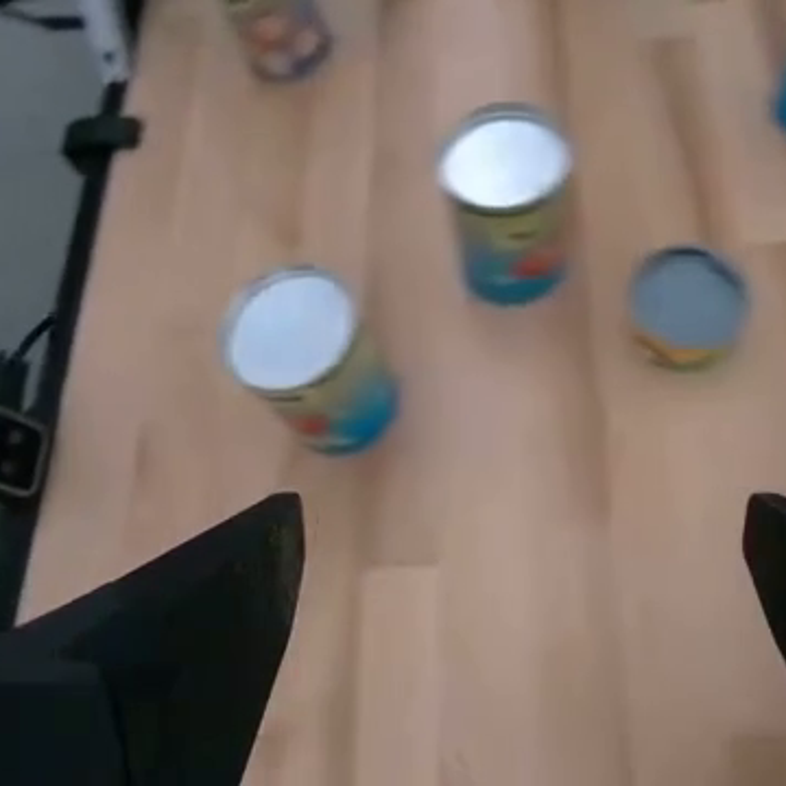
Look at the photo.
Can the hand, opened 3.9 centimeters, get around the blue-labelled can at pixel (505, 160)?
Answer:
No.
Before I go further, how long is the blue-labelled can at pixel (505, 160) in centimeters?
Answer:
Approx. 11.2 centimeters.
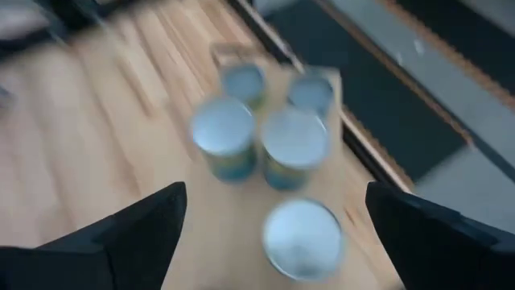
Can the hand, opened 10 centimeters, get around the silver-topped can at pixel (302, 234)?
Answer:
Yes.
